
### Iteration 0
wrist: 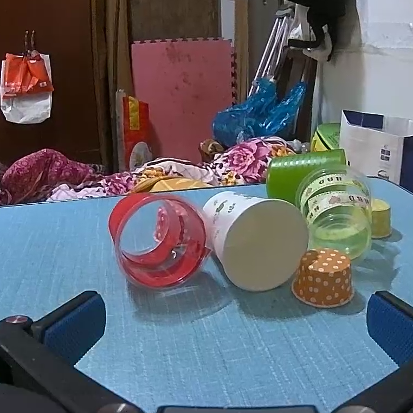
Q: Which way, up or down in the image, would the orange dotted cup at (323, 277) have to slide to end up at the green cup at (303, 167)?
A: up
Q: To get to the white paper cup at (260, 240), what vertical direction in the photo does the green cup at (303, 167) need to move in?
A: down
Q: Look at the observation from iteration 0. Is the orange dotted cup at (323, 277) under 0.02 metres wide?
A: no

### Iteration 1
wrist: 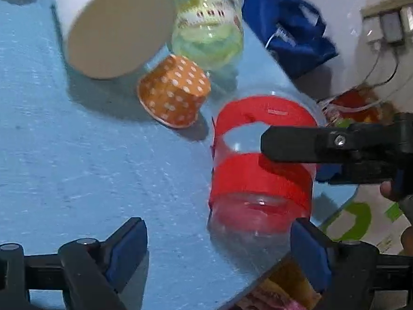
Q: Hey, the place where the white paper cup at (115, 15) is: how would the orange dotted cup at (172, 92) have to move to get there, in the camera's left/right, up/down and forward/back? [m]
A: 0.027 metres to the left, 0.037 metres up, 0.043 metres back
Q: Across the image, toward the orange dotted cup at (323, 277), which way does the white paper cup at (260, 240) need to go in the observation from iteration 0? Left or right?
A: right
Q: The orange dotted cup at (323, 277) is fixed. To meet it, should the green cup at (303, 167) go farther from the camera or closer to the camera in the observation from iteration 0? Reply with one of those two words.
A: closer
